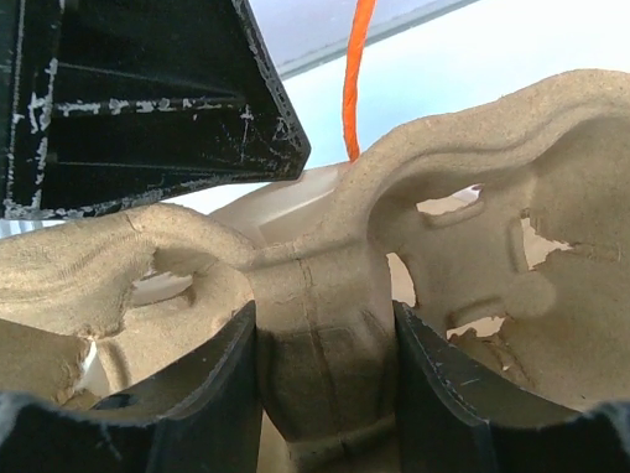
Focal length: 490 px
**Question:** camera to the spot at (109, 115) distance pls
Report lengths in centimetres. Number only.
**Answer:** 9.8

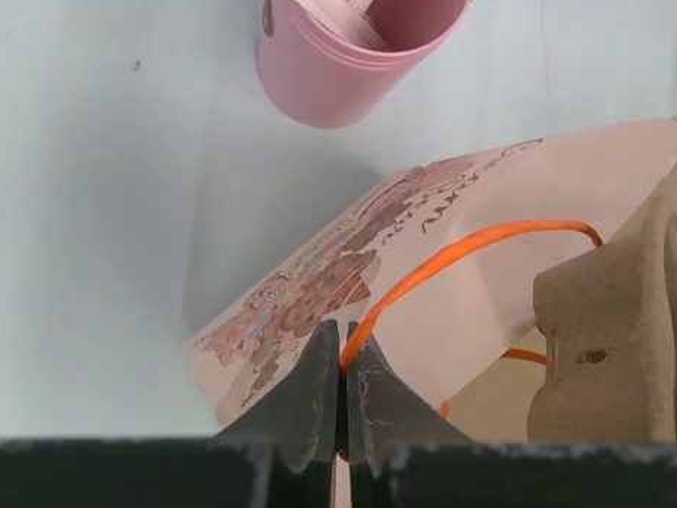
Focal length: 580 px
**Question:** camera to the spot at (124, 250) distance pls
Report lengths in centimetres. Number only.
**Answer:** 41.2

